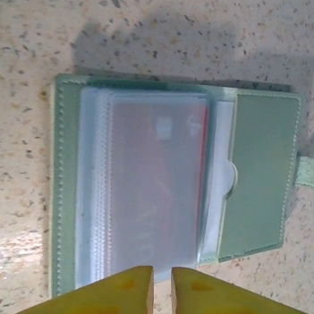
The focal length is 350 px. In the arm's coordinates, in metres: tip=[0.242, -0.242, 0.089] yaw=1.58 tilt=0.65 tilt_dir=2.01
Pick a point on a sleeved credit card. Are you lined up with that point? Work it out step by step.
Sleeved credit card: at (161, 175)
Going straight down, the gripper lands at: (70, 209)
Gap right in the picture ~ 0.044 m
Gap up in the picture ~ 0.010 m
Picture right, in the arm's axes = (cos(yaw), sin(yaw)) = (cos(1.58), sin(1.58)) = (-0.009, 1.000)
Picture up, in the arm's axes = (-sin(yaw), cos(yaw)) = (-1.000, -0.009)
Move = gap right * picture right + gap up * picture up = 0.044 * (-0.009, 1.000) + 0.010 * (-1.000, -0.009) = (-0.010, 0.044) m
Goal = tip + move = (0.242, -0.242) + (-0.010, 0.044) = (0.232, -0.198) m
Distance to move = sqrt((-0.010)**2 + 0.044**2) = 0.045 m
Lined up (within 0.02 m)? 0.045 >= 0.02, so no
